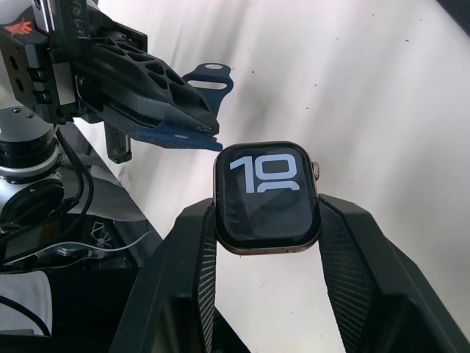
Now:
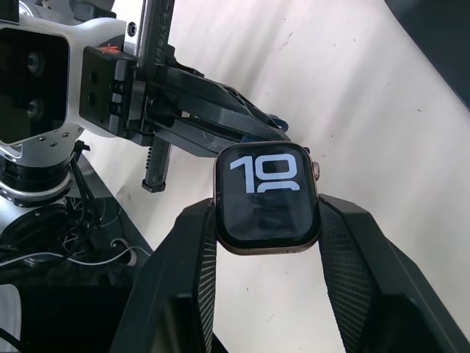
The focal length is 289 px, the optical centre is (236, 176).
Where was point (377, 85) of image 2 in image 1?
[361, 20]
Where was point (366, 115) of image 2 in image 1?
[349, 55]
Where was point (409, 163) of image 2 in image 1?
[397, 102]
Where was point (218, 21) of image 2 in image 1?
out of view
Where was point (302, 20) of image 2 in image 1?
out of view
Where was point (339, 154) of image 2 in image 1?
[323, 103]
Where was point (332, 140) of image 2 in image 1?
[315, 89]
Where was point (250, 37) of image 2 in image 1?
out of view
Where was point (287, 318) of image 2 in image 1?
[277, 282]
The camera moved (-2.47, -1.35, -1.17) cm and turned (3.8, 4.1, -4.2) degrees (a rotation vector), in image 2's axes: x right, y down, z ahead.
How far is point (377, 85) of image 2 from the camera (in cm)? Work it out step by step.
Same point in image 1: (361, 20)
Lens distortion: small
With the camera's turn undone = (361, 20) rotated by (-3.8, -4.1, 4.2) degrees = (343, 56)
Parallax in x = 343 - 377 = -34 px
Pixels from centre = 343 - 236 = 107 px
Depth = (focal length · move right - pixels from centre · move ahead) / parallax = (289 · (-2.47) - 107 · (-1.17)) / (-34) = (-713.83 - (-125.19)) / (-34) = -588.64 / (-34) = 17.3 cm
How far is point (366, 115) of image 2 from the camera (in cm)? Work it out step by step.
Same point in image 1: (349, 55)
Lens distortion: small
With the camera's turn undone = (349, 55) rotated by (-3.8, -4.1, 4.2) degrees = (331, 87)
Parallax in x = 331 - 366 = -35 px
Pixels from centre = 331 - 236 = 95 px
Depth = (focal length · move right - pixels from centre · move ahead) / parallax = (289 · (-2.47) - 95 · (-1.17)) / (-35) = (-713.83 - (-111.15)) / (-35) = -602.68 / (-35) = 17.2 cm
